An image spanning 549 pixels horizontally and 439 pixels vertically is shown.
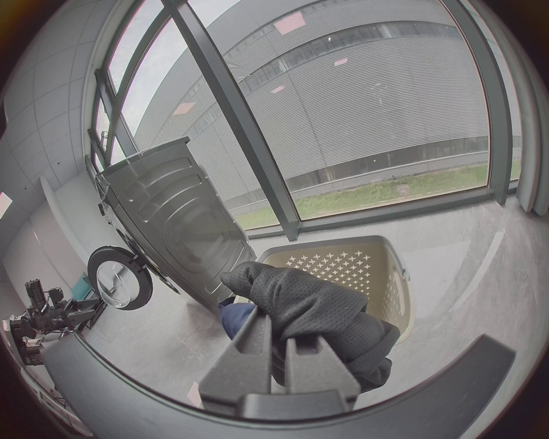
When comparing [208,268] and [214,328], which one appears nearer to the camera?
[208,268]

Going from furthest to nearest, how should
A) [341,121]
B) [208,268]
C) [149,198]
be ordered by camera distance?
[341,121] > [208,268] > [149,198]

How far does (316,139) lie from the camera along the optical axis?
0.750 metres

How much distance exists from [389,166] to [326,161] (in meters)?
0.373

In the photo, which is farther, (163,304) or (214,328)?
(163,304)

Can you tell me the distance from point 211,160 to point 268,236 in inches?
29.77

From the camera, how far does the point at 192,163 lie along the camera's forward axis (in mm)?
566

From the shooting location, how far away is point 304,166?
0.866 m

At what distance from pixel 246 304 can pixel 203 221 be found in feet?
1.309

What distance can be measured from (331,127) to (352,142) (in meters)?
0.136

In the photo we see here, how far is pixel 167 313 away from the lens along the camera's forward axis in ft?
2.878

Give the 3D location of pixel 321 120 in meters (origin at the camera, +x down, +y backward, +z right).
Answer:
(-0.518, -0.680, 0.245)

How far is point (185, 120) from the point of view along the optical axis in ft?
2.864

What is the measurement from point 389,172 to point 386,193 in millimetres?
137

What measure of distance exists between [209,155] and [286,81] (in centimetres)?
73.2

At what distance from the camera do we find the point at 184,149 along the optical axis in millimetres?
537

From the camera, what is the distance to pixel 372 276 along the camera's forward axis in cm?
35.5

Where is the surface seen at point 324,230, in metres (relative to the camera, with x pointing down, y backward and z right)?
(0.083, -0.981, 0.337)

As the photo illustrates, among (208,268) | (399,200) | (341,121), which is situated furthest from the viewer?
(399,200)

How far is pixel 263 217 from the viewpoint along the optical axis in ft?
3.991

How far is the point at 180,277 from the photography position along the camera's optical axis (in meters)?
0.457

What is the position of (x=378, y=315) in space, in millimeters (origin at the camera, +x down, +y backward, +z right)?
(332, -388, 355)

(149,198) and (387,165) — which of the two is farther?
(387,165)
